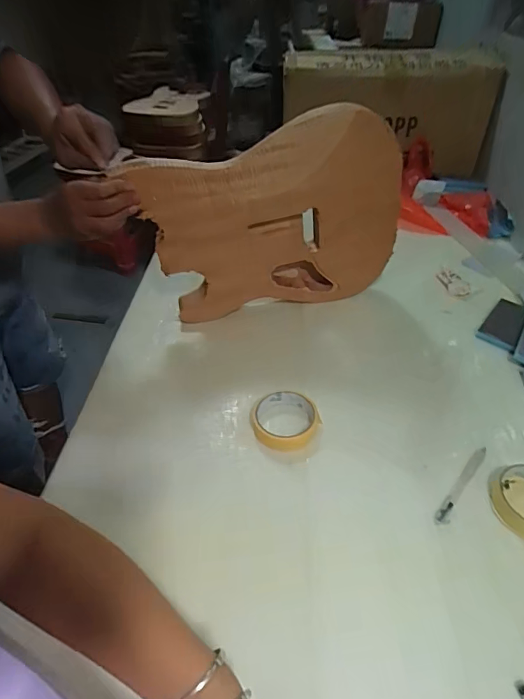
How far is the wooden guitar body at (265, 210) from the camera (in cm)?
68.6
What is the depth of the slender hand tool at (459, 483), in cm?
51.8
